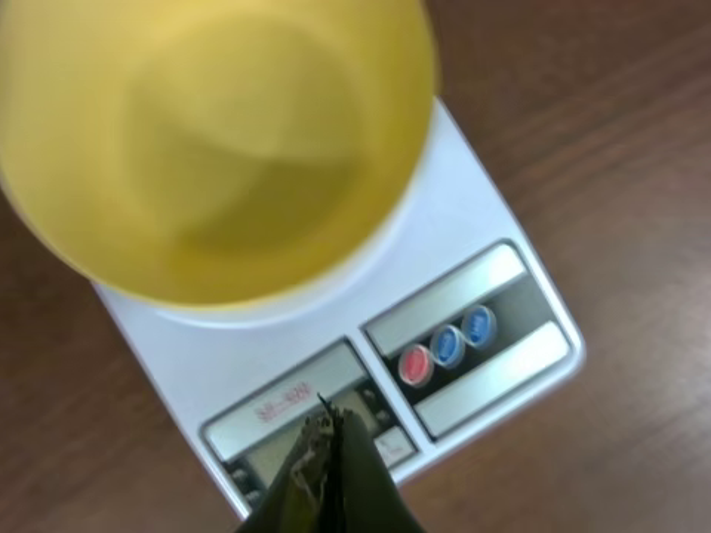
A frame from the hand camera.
Prompt: Please tell me whether pixel (547, 322) or pixel (339, 438) is farther from the camera.
Response: Pixel (547, 322) is deeper.

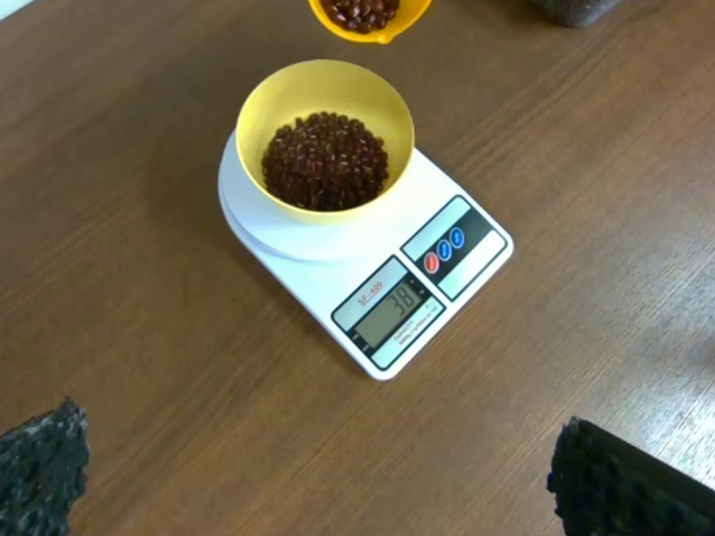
Prompt: Please tell me whether pixel (45, 382) or pixel (569, 41) is farther from the camera.
Response: Pixel (569, 41) is deeper.

